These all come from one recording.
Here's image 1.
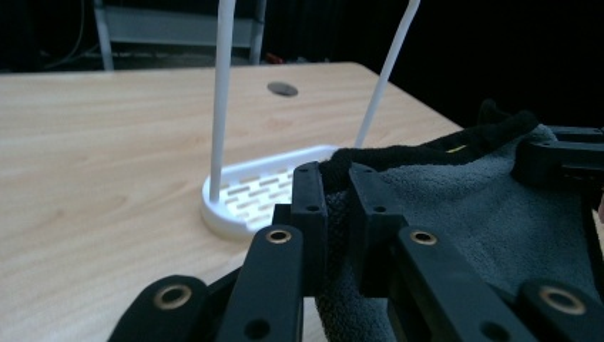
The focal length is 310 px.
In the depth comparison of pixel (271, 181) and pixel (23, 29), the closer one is pixel (271, 181).
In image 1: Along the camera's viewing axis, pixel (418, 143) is 451 mm out.
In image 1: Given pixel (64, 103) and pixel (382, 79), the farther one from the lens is pixel (64, 103).
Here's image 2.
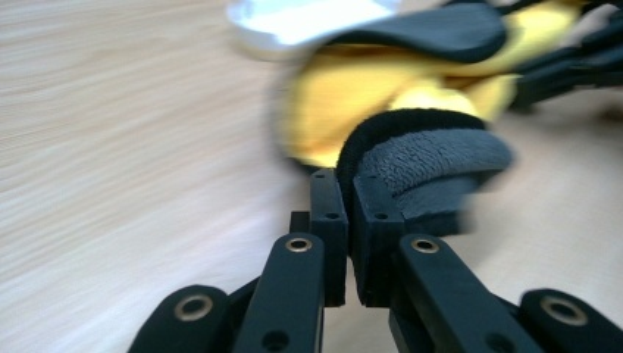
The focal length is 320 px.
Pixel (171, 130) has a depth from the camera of 203 mm.
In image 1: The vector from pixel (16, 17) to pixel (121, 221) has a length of 1359 mm.
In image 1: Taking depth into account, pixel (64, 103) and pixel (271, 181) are 247 mm apart.
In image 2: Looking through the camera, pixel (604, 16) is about 211 mm away.
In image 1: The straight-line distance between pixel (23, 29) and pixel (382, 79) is 1443 mm.
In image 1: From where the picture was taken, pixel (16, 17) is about 1096 mm away.
